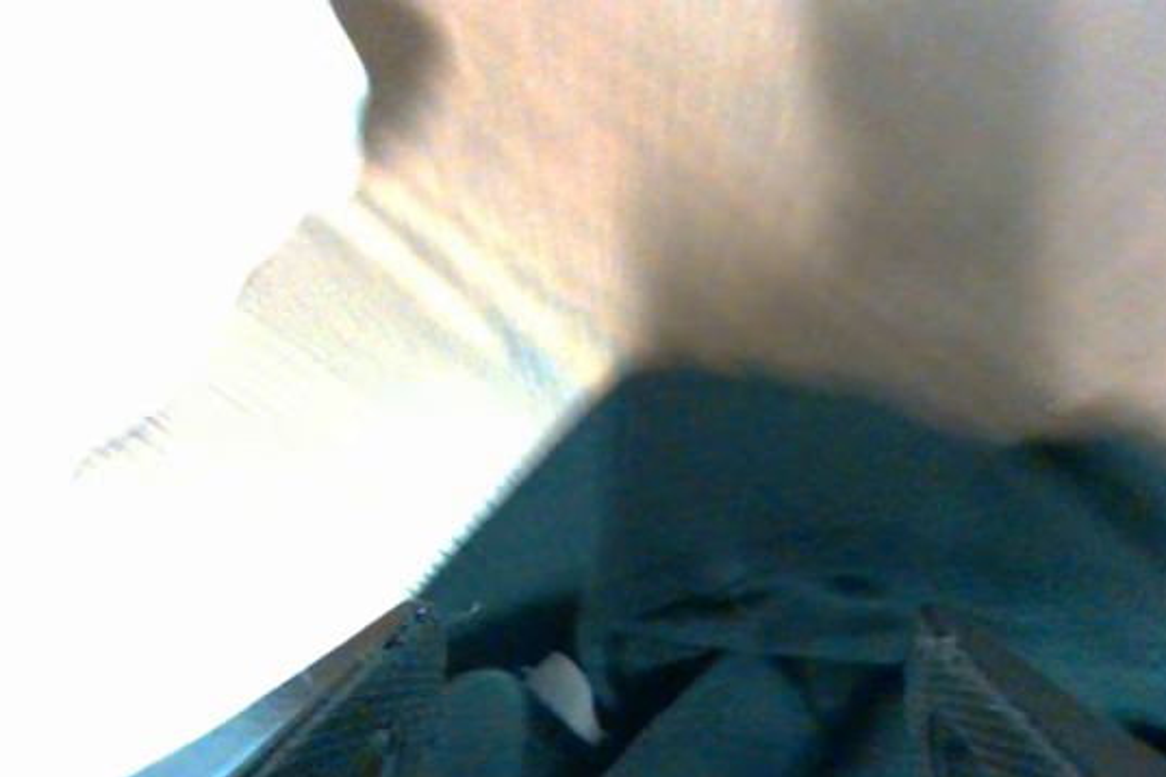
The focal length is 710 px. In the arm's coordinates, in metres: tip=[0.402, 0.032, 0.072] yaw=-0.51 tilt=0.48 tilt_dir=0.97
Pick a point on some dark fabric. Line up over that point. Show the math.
Dark fabric: pixel (719, 550)
Going straight down, the gripper lands at: (646, 527)
Gap right in the image ≈ 0.019 m
Gap up in the image ≈ -0.005 m
Image right, in the arm's axes = (cos(yaw), sin(yaw)) = (cos(-0.51), sin(-0.51)) = (0.873, -0.488)
Image up, in the arm's axes = (-sin(yaw), cos(yaw)) = (0.488, 0.873)
Move = gap right × image right + gap up × image up = 0.019 × (0.873, -0.488) + (-0.005) × (0.488, 0.873) = (0.014, -0.014) m
Goal = tip + move = (0.402, 0.032) + (0.014, -0.014) = (0.416, 0.018) m
Length of the move = √(0.014² + (-0.014)²) = 0.01980 m
Lined up to begin with (within 0.02 m)? 0.01980 < 0.02, so yes
